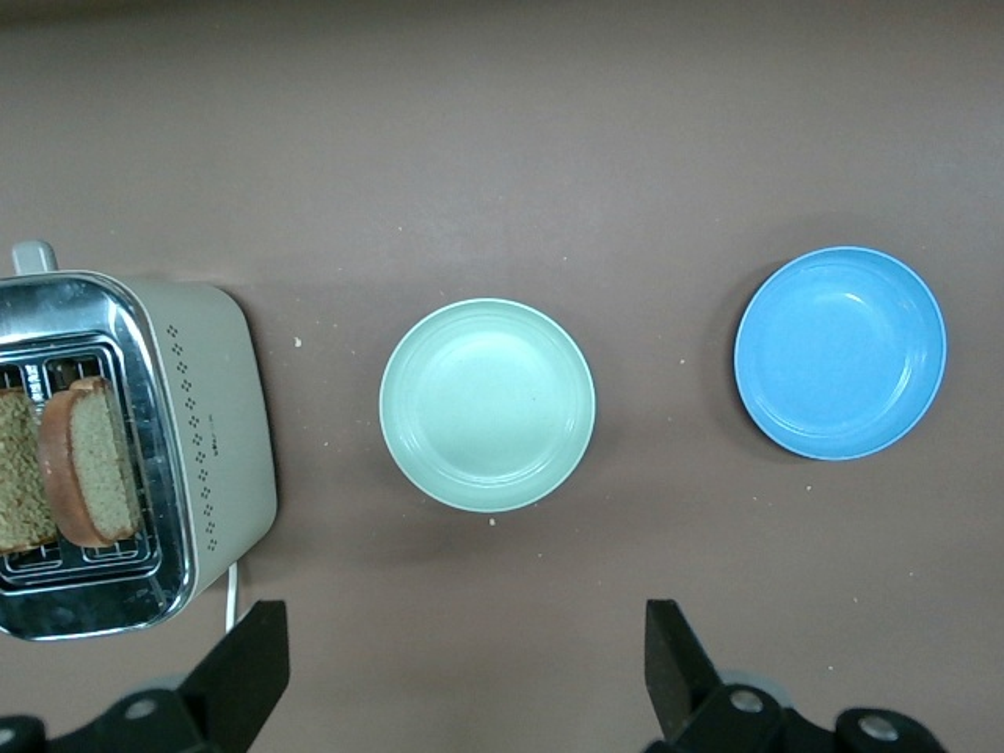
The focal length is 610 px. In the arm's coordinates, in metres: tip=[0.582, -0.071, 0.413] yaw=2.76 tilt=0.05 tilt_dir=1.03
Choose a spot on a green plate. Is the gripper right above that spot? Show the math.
Green plate: at (487, 391)
Where the gripper would land: (499, 391)
Error right in the image ≈ -0.013 m
Error up in the image ≈ 0.000 m
Image right, in the arm's axes = (cos(yaw), sin(yaw)) = (cos(2.76), sin(2.76)) = (-0.928, 0.372)
Image up, in the arm's axes = (-sin(yaw), cos(yaw)) = (-0.372, -0.928)
Move = error right × image right + error up × image up = -0.013 × (-0.928, 0.372) + 0.000 × (-0.372, -0.928) = (0.012, -0.005) m
Target = tip + move = (0.582, -0.071) + (0.012, -0.005) = (0.594, -0.076) m
Distance to move = √(0.012² + (-0.005)²) = 0.013 m
Lined up (within 0.02 m)? 0.013 < 0.02, so yes
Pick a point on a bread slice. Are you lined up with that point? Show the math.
Bread slice: at (85, 463)
Where the gripper would land: (499, 391)
Error right in the image ≈ -0.251 m
Error up in the image ≈ -0.010 m
Image right, in the arm's axes = (cos(yaw), sin(yaw)) = (cos(2.76), sin(2.76)) = (-0.928, 0.372)
Image up, in the arm's axes = (-sin(yaw), cos(yaw)) = (-0.372, -0.928)
Move = error right × image right + error up × image up = -0.251 × (-0.928, 0.372) + (-0.010) × (-0.372, -0.928) = (0.237, -0.084) m
Target = tip + move = (0.582, -0.071) + (0.237, -0.084) = (0.819, -0.155) m
Distance to move = √(0.237² + (-0.084)²) = 0.251 m
Lined up (within 0.02 m)? 0.251 ≥ 0.02, so no
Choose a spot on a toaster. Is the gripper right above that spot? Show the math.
Toaster: at (173, 349)
Where the gripper would land: (499, 391)
Error right in the image ≈ -0.227 m
Error up in the image ≈ 0.055 m
Image right, in the arm's axes = (cos(yaw), sin(yaw)) = (cos(2.76), sin(2.76)) = (-0.928, 0.372)
Image up, in the arm's axes = (-sin(yaw), cos(yaw)) = (-0.372, -0.928)
Move = error right × image right + error up × image up = -0.227 × (-0.928, 0.372) + 0.055 × (-0.372, -0.928) = (0.190, -0.135) m
Target = tip + move = (0.582, -0.071) + (0.190, -0.135) = (0.772, -0.206) m
Distance to move = √(0.190² + (-0.135)²) = 0.233 m
Lined up (within 0.02 m)? 0.233 ≥ 0.02, so no
